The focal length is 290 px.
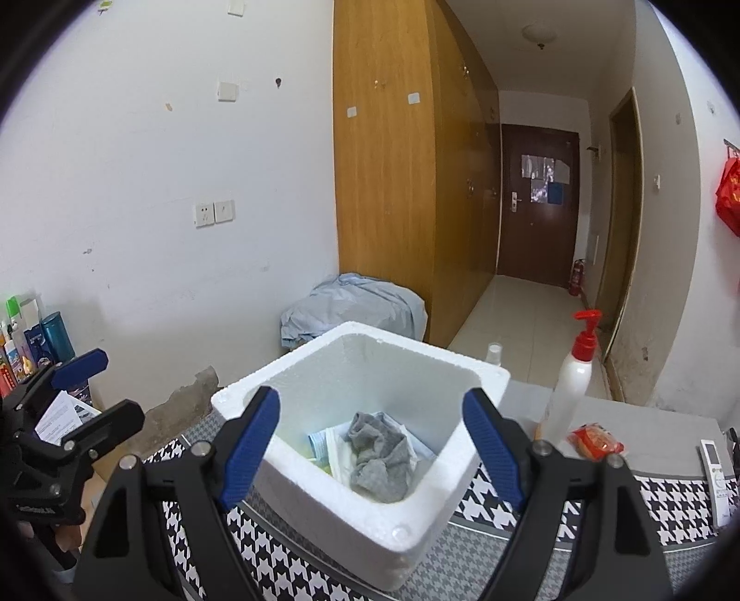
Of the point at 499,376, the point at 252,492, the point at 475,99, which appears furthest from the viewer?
the point at 475,99

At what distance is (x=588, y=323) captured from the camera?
0.229 metres

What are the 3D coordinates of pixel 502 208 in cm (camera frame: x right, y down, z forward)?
(170.0, -136.8, 318.7)

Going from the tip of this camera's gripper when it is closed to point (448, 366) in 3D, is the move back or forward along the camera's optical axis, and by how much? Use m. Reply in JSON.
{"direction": "forward", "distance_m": 0.105}

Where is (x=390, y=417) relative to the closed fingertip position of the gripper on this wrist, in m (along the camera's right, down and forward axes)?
(0.021, 0.079, 0.172)

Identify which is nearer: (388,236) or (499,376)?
(499,376)

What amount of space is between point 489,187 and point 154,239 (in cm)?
268.2

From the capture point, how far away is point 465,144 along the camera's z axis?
1525 mm

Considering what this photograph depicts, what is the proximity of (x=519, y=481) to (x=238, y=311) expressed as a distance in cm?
124.4

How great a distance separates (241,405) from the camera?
0.603 feet

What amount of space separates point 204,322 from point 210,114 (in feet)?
2.770

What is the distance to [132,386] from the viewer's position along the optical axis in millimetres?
744

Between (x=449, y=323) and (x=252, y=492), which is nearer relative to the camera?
(x=252, y=492)

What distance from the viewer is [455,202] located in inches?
59.23

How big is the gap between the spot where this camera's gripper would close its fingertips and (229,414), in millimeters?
114

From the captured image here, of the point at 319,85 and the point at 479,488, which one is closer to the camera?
the point at 479,488

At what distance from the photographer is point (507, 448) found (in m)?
0.071

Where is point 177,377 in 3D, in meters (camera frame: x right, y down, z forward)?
(-0.768, 0.253, 0.919)

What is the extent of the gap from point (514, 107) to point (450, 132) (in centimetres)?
251.0

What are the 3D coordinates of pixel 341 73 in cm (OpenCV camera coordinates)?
(-16.2, -135.2, 115.5)

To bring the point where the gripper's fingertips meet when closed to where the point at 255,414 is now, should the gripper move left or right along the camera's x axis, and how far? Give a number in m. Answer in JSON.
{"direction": "left", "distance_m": 0.041}

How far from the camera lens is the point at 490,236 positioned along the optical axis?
2811mm

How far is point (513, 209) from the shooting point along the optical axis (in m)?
3.114

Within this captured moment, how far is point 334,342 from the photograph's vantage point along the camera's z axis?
0.274m

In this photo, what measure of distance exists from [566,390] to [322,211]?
143.8 centimetres

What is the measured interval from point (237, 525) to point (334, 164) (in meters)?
1.613

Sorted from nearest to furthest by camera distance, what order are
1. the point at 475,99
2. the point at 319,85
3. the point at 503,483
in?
the point at 503,483 → the point at 319,85 → the point at 475,99
